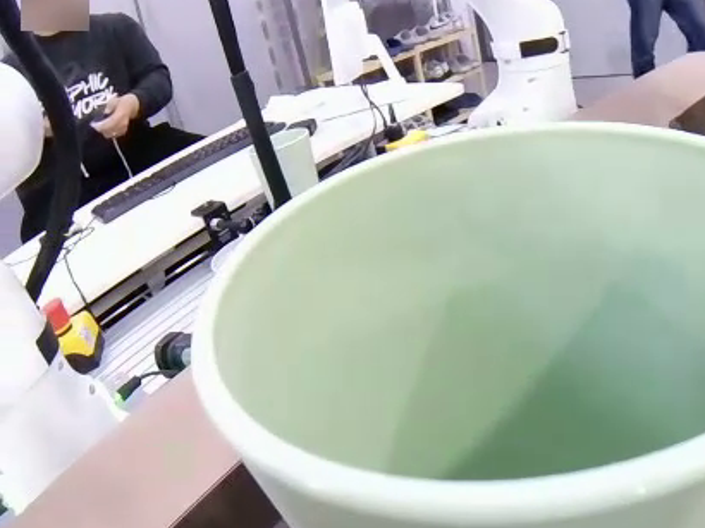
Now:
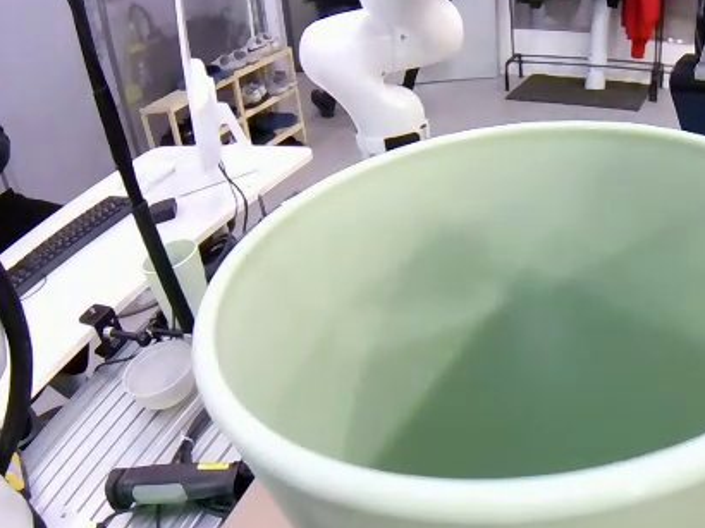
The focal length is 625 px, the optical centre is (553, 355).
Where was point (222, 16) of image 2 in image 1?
[410, 2]
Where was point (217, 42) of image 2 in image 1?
[404, 23]
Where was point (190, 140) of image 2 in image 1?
hidden
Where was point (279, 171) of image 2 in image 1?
[427, 100]
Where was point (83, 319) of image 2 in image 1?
[195, 211]
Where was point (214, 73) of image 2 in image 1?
[394, 46]
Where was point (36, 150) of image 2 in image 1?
[210, 106]
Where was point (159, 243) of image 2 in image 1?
[257, 113]
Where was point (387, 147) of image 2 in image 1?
[521, 52]
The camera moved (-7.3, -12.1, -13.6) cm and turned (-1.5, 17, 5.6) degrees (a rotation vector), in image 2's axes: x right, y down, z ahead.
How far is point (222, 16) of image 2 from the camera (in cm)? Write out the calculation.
Same point in image 1: (410, 2)
Lens distortion: too large to triangulate
Estimated depth ≈ 292.5 cm
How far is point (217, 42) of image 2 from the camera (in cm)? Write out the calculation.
Same point in image 1: (404, 23)
Lens distortion: too large to triangulate
Estimated depth ≈ 295.8 cm
